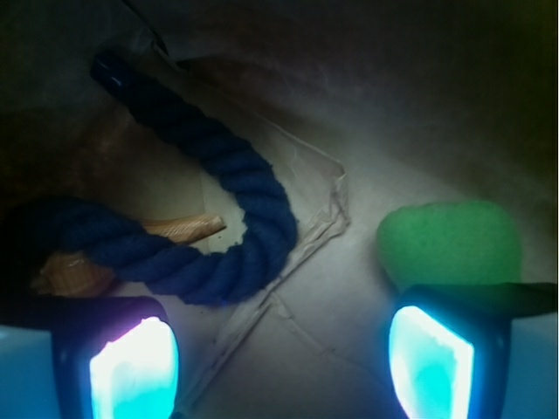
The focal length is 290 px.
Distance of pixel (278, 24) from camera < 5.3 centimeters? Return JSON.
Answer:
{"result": false}
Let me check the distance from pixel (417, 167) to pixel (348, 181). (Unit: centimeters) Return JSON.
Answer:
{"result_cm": 2.7}
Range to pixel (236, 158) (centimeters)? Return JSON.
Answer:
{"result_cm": 11.0}
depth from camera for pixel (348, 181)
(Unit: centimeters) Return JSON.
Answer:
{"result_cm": 11.8}
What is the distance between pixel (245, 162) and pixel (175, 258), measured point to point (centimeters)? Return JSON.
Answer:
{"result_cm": 4.4}
